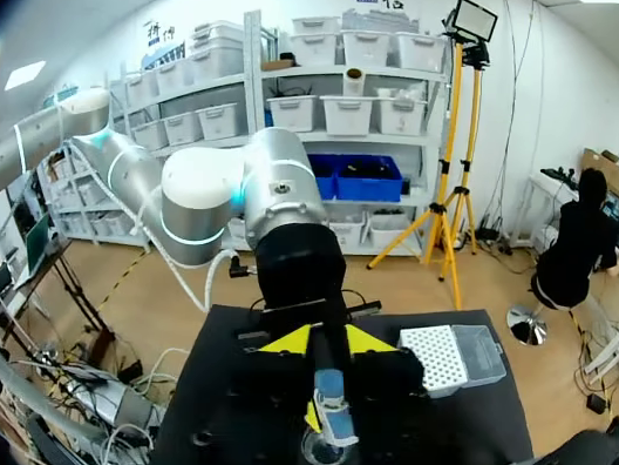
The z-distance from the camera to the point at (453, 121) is 3.7 ft.
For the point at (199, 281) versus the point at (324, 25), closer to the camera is the point at (324, 25).
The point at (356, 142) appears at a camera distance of 6.3 ft.
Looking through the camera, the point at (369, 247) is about 6.0 ft away.
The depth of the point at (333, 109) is 4.1 ft.
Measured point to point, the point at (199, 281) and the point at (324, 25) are 6.5 ft apart.
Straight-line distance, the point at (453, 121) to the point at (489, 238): 4.8 ft.
